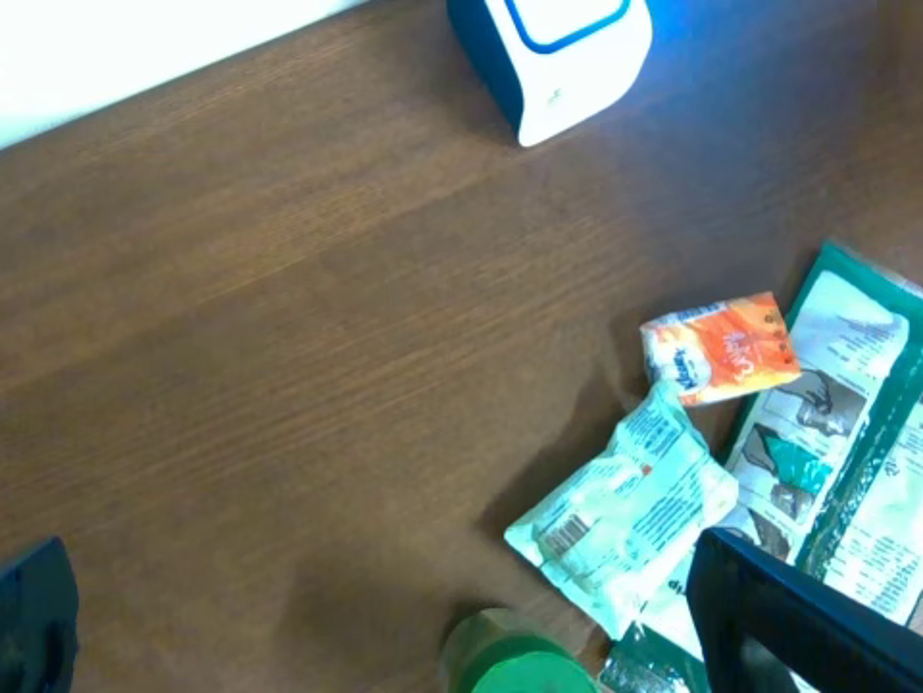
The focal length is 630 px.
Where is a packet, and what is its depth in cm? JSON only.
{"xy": [608, 532], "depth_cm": 34.0}
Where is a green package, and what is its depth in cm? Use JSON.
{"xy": [860, 443], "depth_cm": 36.3}
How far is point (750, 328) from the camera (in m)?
0.359
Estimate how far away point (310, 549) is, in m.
0.362
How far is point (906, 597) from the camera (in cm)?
35.2
